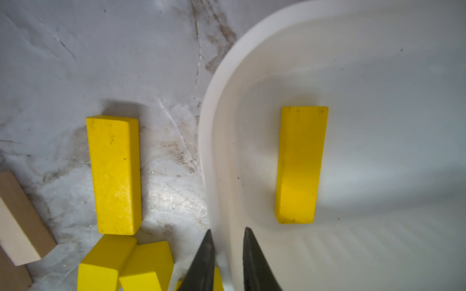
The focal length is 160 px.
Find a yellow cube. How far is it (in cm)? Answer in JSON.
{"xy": [101, 267], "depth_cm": 12.4}
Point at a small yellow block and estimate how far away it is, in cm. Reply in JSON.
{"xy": [303, 126], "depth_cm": 11.6}
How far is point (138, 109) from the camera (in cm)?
12.4
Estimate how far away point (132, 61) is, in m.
0.116
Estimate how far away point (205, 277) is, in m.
0.065
